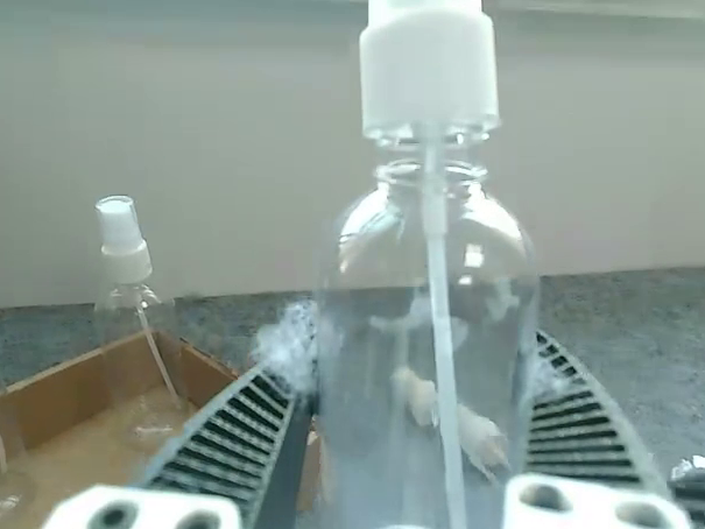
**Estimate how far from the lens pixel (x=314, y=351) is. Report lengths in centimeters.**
11cm.

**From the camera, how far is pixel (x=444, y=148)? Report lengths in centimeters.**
9cm.

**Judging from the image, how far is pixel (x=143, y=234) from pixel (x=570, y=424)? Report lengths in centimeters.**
42cm.

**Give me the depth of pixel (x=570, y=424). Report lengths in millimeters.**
90mm.

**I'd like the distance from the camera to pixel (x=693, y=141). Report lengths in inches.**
20in.

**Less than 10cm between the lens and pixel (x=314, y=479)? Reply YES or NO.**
NO.

